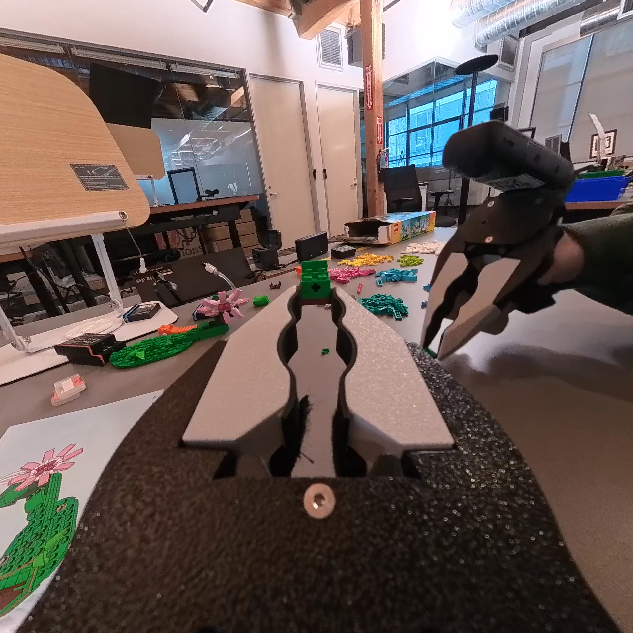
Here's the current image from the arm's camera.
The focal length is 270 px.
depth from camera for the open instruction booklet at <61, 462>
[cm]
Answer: approx. 20.0 centimeters
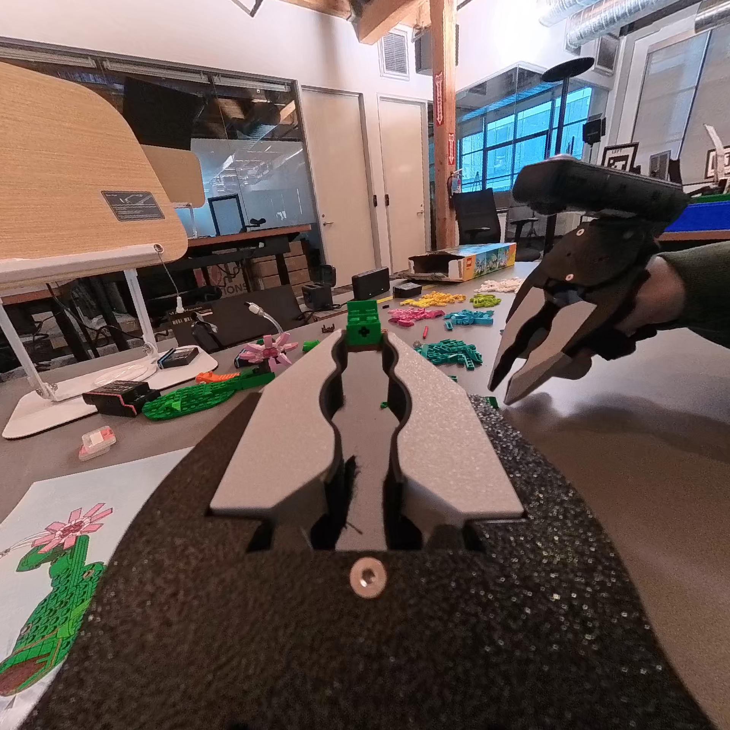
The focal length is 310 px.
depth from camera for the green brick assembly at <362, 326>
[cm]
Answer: approx. 14.0 centimeters
